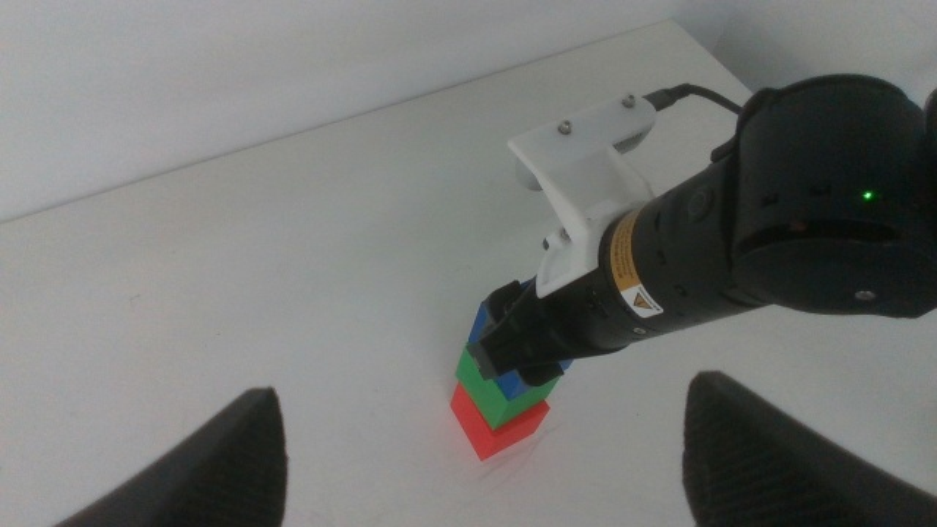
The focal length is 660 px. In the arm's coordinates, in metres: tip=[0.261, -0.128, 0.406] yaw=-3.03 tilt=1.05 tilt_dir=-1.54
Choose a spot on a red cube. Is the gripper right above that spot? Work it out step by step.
Red cube: at (486, 438)
Spot straight below the gripper: below the image
Gap right in the image: about 0.052 m
Gap up in the image: about 0.147 m
Image right, in the arm's axes = (cos(yaw), sin(yaw)) = (cos(-3.03), sin(-3.03)) = (-0.994, -0.111)
Image up, in the arm's axes = (-sin(yaw), cos(yaw)) = (0.111, -0.994)
Move = gap right * image right + gap up * image up = 0.052 * (-0.994, -0.111) + 0.147 * (0.111, -0.994) = (-0.035, -0.152) m
Target = tip + move = (0.261, -0.128) + (-0.035, -0.152) = (0.226, -0.280) m
Distance to move = sqrt((-0.035)^2 + (-0.152)^2) = 0.156 m
Lined up (within 0.02 m)? 0.156 >= 0.02, so no
